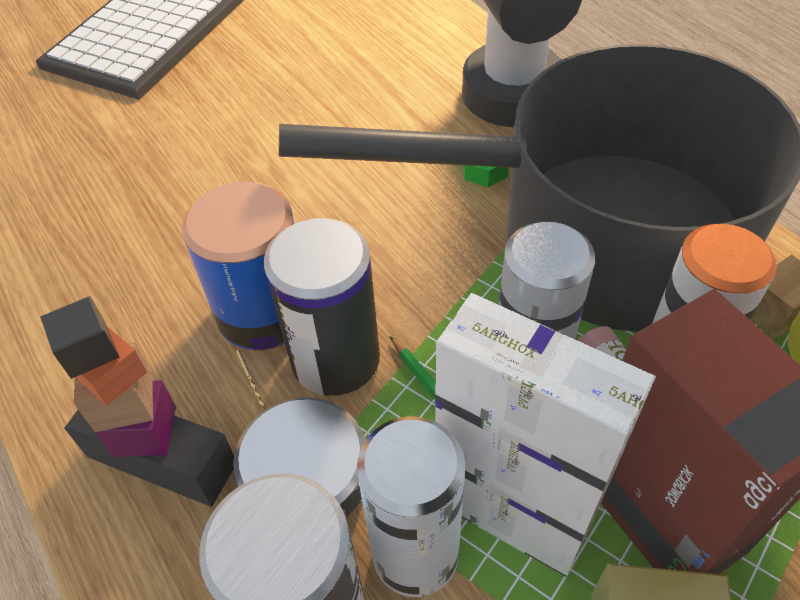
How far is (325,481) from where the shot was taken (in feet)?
1.549

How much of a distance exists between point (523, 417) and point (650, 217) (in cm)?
34.5

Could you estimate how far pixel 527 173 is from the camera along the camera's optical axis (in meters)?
0.533

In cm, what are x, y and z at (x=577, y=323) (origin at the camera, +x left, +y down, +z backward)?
(-11.2, 1.5, -48.3)

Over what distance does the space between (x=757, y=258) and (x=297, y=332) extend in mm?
280

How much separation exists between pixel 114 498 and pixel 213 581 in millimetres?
177

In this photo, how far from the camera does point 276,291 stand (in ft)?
1.528

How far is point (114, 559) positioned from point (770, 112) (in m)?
0.553

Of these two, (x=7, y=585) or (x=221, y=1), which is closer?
(x=221, y=1)

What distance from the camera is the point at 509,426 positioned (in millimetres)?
370

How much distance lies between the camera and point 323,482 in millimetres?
472

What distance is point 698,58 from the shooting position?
59.4 centimetres

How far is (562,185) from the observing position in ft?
2.187

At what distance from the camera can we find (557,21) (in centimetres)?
64.6

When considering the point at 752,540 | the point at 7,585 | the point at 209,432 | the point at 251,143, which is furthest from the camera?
the point at 7,585

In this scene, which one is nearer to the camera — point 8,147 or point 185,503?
point 185,503

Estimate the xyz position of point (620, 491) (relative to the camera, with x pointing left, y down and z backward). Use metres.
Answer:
(-0.133, 0.115, -0.461)
